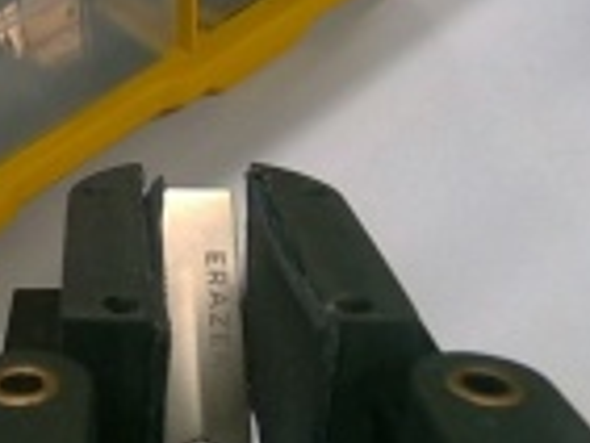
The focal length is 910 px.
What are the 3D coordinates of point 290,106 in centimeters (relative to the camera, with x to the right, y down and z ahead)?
(-0.3, -5.0, 39.7)

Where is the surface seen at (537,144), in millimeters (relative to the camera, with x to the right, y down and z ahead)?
(95, -32, 397)

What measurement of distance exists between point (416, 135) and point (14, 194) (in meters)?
0.168

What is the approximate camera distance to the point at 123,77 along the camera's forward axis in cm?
35.7

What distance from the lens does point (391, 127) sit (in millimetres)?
395

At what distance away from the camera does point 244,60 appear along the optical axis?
0.394 m

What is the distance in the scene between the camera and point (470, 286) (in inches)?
13.57

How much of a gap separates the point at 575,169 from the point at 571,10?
106mm

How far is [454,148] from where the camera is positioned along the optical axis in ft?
1.278

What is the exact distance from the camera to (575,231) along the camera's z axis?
1.204ft

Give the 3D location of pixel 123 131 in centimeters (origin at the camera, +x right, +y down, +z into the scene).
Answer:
(-6.9, -3.6, 36.0)

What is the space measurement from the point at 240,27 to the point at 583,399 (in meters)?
0.194

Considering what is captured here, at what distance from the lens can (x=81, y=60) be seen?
1.088ft

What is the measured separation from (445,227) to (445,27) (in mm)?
125

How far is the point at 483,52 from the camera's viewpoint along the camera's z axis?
1.421 ft

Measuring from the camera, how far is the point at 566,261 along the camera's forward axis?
357 millimetres
